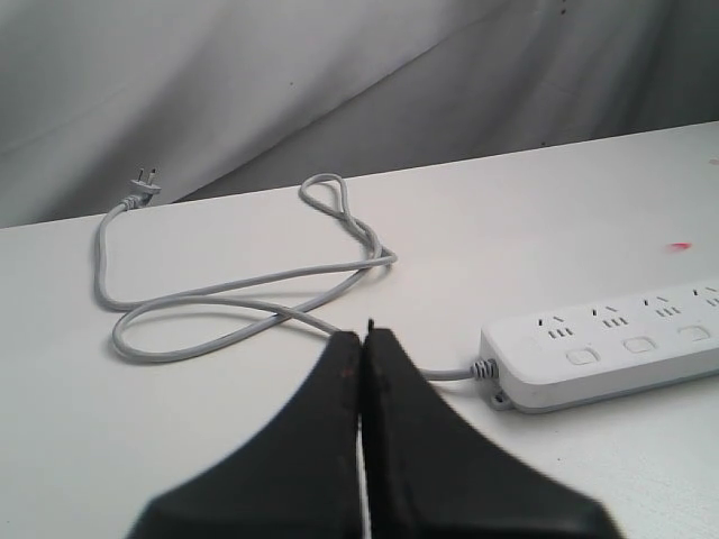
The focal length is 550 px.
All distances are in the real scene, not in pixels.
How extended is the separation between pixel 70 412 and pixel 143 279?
0.551 ft

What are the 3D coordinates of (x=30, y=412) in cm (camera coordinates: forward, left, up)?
(37.1, 21.7, -11.1)

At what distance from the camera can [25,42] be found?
2.338ft

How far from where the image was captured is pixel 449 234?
56.3 cm

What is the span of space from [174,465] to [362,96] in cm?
75.1

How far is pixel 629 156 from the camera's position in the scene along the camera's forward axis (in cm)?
72.7

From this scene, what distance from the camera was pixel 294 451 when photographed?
0.076m

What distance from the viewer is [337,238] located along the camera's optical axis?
566 mm

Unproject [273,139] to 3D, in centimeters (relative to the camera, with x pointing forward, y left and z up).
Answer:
(93.1, 14.1, 17.7)

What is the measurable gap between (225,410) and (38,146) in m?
0.597

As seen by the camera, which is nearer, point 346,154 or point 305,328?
point 305,328

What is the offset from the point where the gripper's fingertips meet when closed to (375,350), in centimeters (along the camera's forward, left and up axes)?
(-0.7, -0.2, 1.0)

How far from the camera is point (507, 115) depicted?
1.070 m

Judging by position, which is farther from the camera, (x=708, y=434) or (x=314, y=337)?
(x=314, y=337)

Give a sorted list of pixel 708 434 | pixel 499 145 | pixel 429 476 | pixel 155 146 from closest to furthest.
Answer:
pixel 429 476 < pixel 708 434 < pixel 155 146 < pixel 499 145

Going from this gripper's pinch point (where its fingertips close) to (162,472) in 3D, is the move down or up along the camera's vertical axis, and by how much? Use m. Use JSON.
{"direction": "down", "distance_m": 0.100}

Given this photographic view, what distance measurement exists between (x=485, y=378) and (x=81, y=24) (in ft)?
2.270

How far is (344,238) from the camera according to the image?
56.6 cm

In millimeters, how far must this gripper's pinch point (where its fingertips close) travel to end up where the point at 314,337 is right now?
306

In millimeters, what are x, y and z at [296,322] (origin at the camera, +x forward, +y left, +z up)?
(438, 49, -62)

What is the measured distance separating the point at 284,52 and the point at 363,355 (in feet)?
2.743

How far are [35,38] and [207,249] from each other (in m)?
0.407

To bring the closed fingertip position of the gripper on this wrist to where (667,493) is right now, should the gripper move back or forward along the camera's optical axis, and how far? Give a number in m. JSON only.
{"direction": "forward", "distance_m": 0.170}

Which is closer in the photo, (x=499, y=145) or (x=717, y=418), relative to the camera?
(x=717, y=418)

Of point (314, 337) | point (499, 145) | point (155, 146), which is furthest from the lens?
point (499, 145)

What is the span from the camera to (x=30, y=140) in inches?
30.22

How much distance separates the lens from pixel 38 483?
32.1 centimetres
